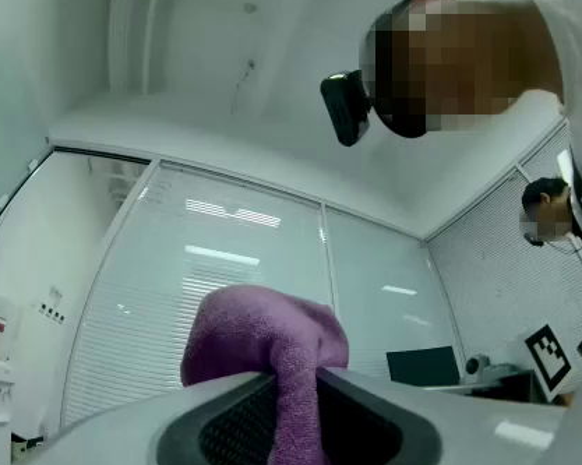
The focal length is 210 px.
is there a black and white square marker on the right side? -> yes, there's a black and white patterned marker over on the right.
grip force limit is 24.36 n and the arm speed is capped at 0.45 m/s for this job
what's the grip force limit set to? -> the grip force limit is 24.36 n.
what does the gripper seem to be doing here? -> it seems to be picking up or holding a soft piece of fabric.
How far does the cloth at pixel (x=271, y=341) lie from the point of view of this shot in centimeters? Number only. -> 10
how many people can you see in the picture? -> two people
